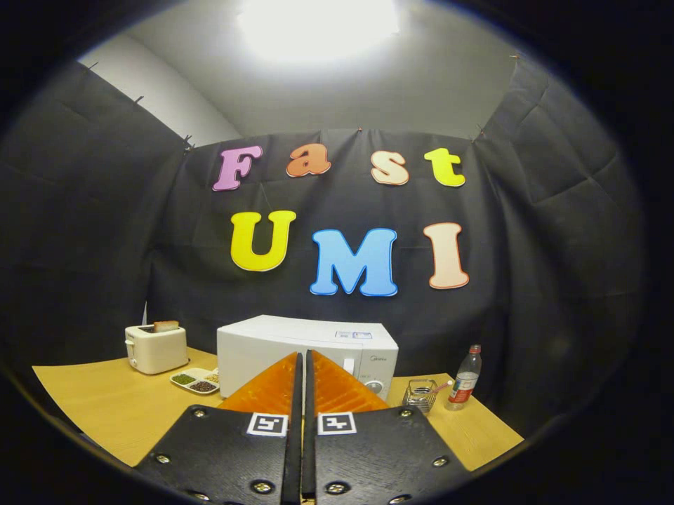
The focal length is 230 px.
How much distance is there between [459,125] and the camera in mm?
1982

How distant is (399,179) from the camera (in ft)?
3.354

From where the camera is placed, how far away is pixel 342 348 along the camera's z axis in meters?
0.400

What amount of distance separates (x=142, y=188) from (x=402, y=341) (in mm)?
1448

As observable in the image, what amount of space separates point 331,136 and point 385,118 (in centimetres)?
159.1

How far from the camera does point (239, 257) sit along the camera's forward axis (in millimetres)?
938

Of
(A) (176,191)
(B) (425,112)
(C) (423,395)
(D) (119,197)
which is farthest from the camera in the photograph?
(B) (425,112)

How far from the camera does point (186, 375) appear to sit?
1.579 ft

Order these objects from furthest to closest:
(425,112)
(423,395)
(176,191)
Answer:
(425,112) > (176,191) > (423,395)

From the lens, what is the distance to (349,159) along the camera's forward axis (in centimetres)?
109.3

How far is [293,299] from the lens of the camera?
86.8 cm

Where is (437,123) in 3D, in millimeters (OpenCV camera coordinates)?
(1212, -1707, 2074)

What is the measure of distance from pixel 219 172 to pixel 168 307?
0.883 m

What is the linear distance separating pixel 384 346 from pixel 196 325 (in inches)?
33.69

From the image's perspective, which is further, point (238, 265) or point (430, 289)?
point (238, 265)

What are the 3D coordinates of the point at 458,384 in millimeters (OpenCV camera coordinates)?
(303, 345, 401)

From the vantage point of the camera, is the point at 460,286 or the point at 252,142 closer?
the point at 460,286

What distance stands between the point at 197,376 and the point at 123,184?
3.463 ft

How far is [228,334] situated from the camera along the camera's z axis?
419 millimetres

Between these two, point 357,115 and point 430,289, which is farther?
point 357,115

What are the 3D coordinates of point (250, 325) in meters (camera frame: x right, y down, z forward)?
(-0.214, 0.210, 0.522)

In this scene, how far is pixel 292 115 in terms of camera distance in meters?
2.351

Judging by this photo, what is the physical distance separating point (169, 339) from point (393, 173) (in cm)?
120.5
